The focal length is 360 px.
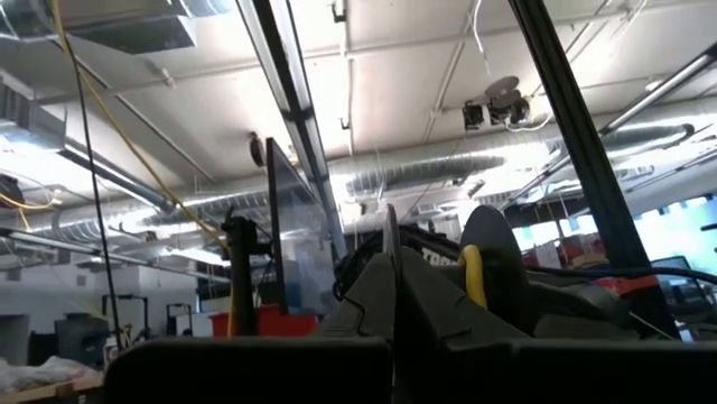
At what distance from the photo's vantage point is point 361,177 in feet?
14.023

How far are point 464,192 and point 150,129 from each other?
12.392ft

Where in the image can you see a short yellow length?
(473, 275)

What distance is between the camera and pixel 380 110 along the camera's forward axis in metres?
3.633

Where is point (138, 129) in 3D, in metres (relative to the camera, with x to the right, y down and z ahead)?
(-2.095, -0.713, 3.381)

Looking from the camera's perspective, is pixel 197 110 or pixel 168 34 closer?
pixel 168 34

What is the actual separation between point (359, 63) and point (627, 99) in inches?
117.38

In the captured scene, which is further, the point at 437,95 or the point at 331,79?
the point at 437,95

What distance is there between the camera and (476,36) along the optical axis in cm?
290.0

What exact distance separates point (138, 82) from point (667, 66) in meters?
4.791

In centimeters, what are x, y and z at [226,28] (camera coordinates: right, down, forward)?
(-94.7, -124.5, 253.8)

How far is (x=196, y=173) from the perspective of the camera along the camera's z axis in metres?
4.205

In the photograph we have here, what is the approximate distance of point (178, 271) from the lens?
486.2cm

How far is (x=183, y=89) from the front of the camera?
3.007 meters

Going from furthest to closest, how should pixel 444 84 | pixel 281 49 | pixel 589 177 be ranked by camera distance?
pixel 444 84 > pixel 281 49 > pixel 589 177

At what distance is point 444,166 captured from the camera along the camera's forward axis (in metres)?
4.350

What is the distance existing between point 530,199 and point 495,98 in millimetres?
1881

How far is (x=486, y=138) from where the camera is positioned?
424.3 centimetres
